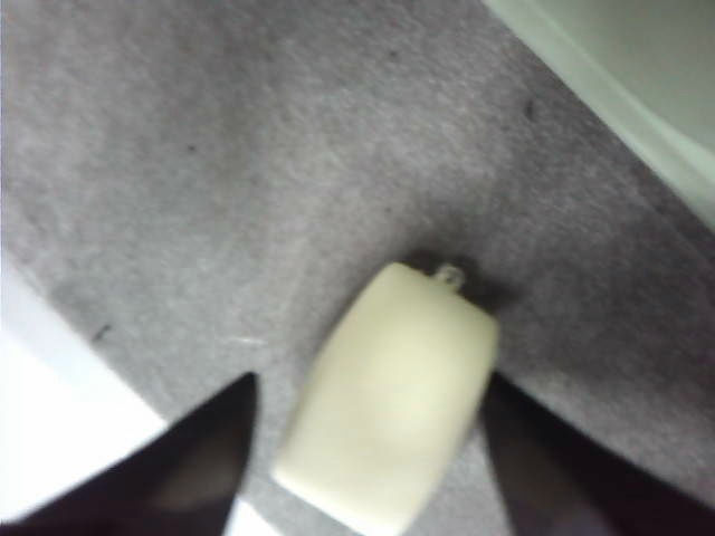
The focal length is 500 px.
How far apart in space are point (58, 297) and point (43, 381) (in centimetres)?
3.2

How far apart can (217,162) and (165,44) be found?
34 mm

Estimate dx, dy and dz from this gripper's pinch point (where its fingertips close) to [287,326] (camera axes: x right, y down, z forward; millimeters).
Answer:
(-24, -12, 23)

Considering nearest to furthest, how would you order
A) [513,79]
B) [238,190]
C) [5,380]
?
[513,79] → [238,190] → [5,380]

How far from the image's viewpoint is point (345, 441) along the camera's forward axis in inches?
4.05

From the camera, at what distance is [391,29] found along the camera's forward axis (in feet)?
0.41

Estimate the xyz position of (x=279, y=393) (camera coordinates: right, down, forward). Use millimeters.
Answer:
(-26, 38, 151)

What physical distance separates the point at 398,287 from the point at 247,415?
43 mm

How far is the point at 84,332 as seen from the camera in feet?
0.53

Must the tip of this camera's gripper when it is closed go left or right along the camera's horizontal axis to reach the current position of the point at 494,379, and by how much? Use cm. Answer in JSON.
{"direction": "right", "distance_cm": 2.8}

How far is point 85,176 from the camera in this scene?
15.1 centimetres

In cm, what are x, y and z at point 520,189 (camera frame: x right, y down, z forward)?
(3.8, -1.9, 12.4)

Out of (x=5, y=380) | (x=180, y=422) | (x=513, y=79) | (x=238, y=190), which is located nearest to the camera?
(x=180, y=422)

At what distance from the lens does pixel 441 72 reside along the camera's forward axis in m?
0.12

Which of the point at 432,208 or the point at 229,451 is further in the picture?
the point at 432,208

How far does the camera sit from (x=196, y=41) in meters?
0.14

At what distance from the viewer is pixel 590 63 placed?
0.359ft

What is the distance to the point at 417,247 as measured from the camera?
133mm

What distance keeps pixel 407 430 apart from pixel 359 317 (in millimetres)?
25

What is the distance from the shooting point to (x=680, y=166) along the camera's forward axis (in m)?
0.10

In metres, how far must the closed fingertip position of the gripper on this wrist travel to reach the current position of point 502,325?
0.04

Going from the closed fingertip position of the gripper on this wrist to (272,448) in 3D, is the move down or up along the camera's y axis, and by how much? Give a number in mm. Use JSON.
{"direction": "down", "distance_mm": 26}

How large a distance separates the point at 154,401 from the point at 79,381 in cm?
2.8

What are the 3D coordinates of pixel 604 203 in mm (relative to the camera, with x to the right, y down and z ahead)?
(57, -15, 121)

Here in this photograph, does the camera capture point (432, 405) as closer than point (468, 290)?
Yes

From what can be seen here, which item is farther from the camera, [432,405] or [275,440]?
[275,440]

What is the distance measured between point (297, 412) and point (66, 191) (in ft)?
0.34
